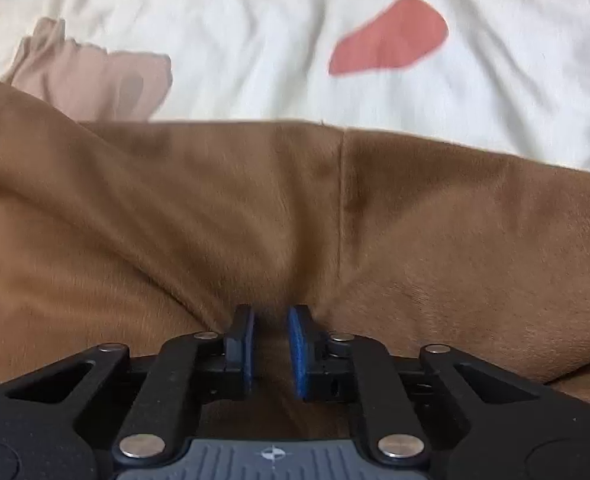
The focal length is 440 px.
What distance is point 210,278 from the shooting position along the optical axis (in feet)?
0.492

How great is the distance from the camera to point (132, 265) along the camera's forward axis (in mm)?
152

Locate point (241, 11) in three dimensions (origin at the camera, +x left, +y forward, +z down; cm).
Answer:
(3.4, 25.8, -14.8)

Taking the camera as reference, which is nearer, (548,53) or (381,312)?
(381,312)

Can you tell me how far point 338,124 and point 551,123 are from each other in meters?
0.105

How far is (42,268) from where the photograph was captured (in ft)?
0.498

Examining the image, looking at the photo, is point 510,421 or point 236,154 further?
point 236,154

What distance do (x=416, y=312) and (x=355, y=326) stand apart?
0.020m

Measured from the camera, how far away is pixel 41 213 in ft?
0.544

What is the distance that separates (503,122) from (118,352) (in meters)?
0.184

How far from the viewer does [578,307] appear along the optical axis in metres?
0.116

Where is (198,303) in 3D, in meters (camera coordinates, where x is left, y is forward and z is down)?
(0.032, 0.144, 0.021)

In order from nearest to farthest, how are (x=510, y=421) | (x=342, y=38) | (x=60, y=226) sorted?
(x=510, y=421) → (x=60, y=226) → (x=342, y=38)

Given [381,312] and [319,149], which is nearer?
[381,312]

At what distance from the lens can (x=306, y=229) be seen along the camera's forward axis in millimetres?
155

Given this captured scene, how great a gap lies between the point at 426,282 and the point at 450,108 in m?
0.100

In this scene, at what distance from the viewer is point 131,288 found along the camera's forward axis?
0.147 meters

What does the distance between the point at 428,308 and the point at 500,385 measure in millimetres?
60

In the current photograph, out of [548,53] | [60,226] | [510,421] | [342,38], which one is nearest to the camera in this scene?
[510,421]

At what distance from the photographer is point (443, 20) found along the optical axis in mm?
219

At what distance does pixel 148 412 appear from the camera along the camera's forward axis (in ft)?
0.212

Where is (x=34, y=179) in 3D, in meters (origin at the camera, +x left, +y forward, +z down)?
(0.111, 0.163, -0.024)

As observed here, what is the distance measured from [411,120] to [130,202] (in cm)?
13.0
